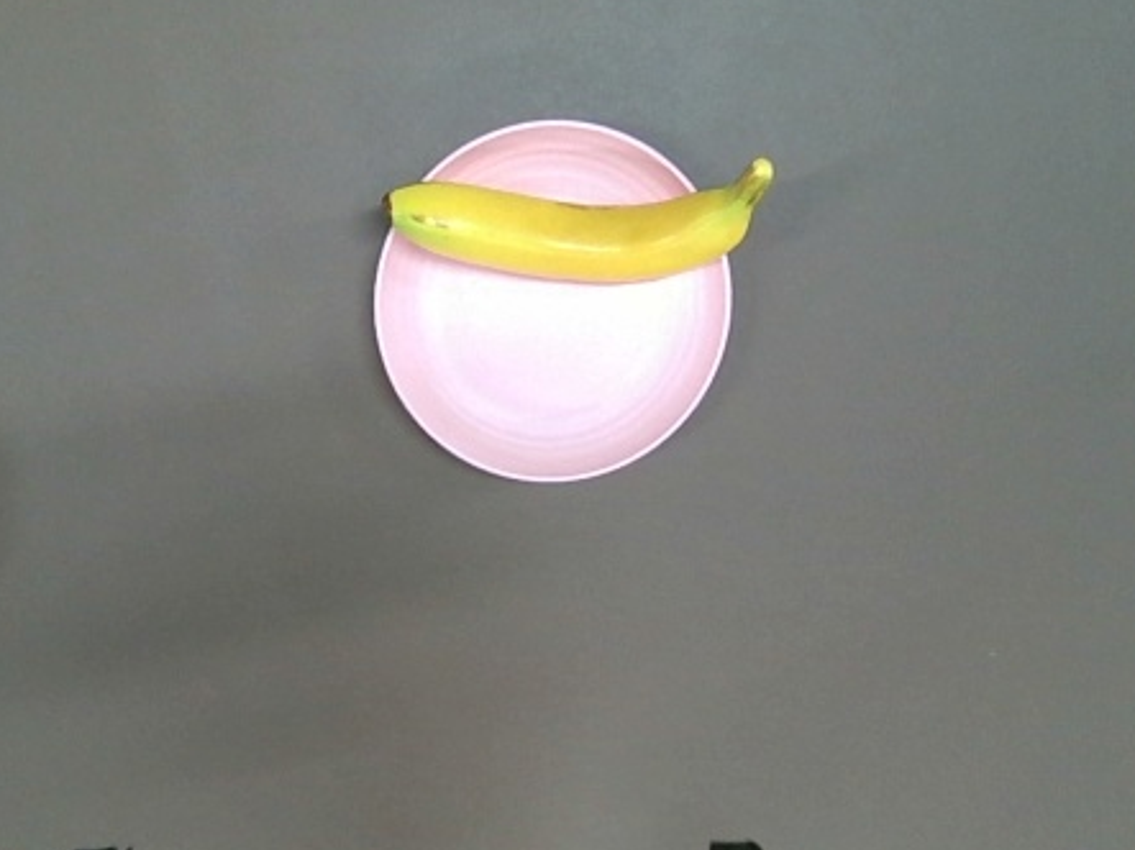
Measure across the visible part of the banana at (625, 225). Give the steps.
Actual span ≈ 17.3 cm
Edges: (410, 240), (750, 217)
Apparent span = √((750 − 410)² + (240 − 217)²) = 341 px
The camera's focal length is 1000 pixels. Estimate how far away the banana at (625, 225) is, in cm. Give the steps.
Depth = focal length × actual span / apparent span = 1000 × 17.3 / 341 = 50.7 cm
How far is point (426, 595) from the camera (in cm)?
61.5
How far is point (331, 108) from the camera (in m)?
0.538
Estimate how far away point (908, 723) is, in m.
0.646
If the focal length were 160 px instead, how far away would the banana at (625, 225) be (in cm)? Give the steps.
Depth = focal length × actual span / apparent span = 160 × 17.3 / 341 = 8.1 cm
